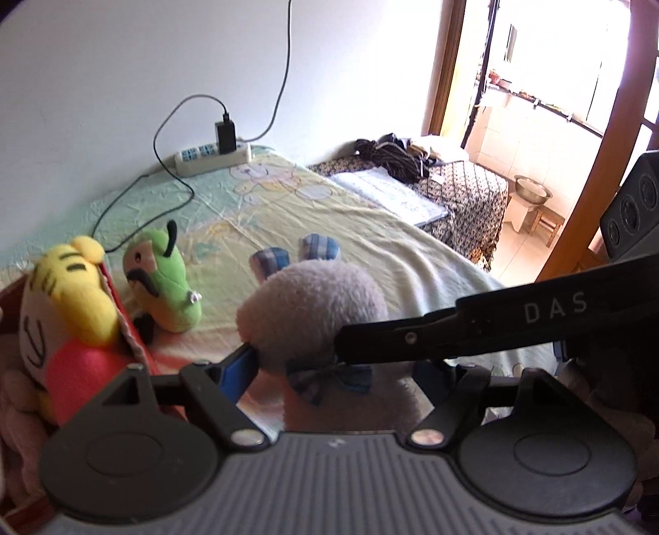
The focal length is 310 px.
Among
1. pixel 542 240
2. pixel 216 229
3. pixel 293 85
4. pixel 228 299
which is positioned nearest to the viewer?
pixel 228 299

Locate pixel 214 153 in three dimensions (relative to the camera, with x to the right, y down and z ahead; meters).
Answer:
(-0.269, -0.259, 0.585)

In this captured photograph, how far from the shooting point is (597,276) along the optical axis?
6.7 centimetres

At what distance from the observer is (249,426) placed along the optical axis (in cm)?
6.3

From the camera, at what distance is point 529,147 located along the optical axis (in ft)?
6.566

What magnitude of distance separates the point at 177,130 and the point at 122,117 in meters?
0.140

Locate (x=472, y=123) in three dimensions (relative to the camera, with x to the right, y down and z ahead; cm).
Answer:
(73.9, -83.3, 144.2)

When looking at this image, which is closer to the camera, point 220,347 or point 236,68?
point 220,347

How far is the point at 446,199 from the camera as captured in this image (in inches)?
34.21

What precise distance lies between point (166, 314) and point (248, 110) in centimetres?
60.4

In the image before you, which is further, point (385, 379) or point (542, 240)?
point (542, 240)

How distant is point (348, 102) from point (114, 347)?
96.8 centimetres

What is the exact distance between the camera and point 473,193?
36.96 inches

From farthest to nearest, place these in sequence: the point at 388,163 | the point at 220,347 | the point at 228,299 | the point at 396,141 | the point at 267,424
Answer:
the point at 396,141
the point at 388,163
the point at 228,299
the point at 220,347
the point at 267,424

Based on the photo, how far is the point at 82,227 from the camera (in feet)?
1.376

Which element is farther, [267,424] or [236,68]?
[236,68]

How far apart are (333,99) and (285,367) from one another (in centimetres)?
92.8

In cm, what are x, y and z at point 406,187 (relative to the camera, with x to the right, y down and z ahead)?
(19.5, -25.1, 85.5)

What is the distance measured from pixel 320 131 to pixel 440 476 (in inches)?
38.11

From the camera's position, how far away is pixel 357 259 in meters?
0.419

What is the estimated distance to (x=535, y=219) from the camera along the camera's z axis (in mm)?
2030

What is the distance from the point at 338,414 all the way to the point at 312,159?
92.4 centimetres

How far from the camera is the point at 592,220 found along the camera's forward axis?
3.293 feet
